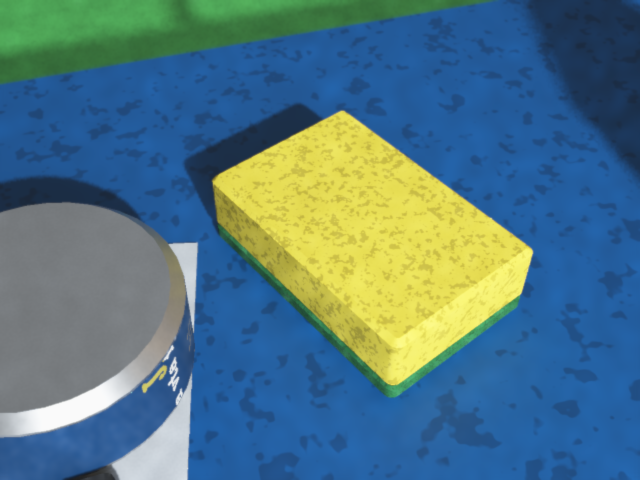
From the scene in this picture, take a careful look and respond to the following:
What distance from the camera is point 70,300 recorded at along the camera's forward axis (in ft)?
0.788

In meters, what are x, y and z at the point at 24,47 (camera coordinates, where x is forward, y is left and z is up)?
(1.688, 0.589, 0.384)

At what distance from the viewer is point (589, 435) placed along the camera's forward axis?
253mm

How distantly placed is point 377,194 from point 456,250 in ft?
0.113

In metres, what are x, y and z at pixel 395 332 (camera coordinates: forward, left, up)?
(0.243, -0.022, -0.027)

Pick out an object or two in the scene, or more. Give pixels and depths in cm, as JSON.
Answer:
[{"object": "sponge", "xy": [370, 249], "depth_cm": 26.5}]

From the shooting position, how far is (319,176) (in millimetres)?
288

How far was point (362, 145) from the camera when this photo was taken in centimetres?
29.9

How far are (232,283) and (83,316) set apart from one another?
67 millimetres

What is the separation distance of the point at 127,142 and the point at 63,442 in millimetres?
153

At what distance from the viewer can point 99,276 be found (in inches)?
9.70

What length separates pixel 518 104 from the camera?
36.3cm

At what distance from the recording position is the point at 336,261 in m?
0.261

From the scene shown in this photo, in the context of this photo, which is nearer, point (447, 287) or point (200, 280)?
point (447, 287)

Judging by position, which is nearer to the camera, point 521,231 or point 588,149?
point 521,231

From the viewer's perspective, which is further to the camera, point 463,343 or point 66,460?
point 463,343

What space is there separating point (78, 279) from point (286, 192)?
0.075 meters

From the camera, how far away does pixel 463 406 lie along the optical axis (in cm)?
25.9
